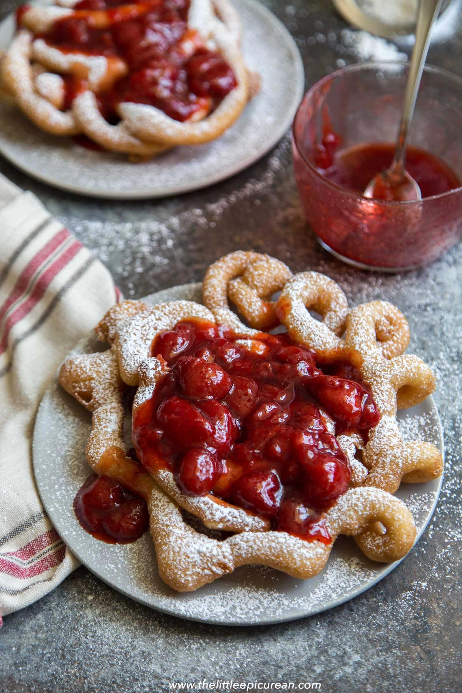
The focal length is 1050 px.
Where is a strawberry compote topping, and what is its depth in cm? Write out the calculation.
Pixel: (253, 425)
Endpoints: (161, 381), (350, 470)
Size in pixels = sqrt((350 - 161)^2 + (470 - 381)^2) = 209 px
Actual size ≈ 10.9 cm
Depth = focal length * actual size / size in pixels = 1050 * 10.9 / 209 = 54.8 cm
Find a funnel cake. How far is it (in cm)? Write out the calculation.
Pixel: (256, 421)
Endpoints: (62, 371), (439, 468)
Size in pixels = sqrt((439 - 62)^2 + (468 - 371)^2) = 389 px
Actual size ≈ 20.6 cm
Depth = focal length * actual size / size in pixels = 1050 * 20.6 / 389 = 55.6 cm
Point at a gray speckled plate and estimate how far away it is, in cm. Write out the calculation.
Pixel: (241, 583)
Endpoints: (36, 478), (391, 570)
Size in pixels = sqrt((391 - 36)^2 + (570 - 478)^2) = 367 px
Actual size ≈ 19.1 cm
Depth = focal length * actual size / size in pixels = 1050 * 19.1 / 367 = 54.6 cm
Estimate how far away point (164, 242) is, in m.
0.73
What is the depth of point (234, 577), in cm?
54.2
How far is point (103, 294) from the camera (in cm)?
67.0
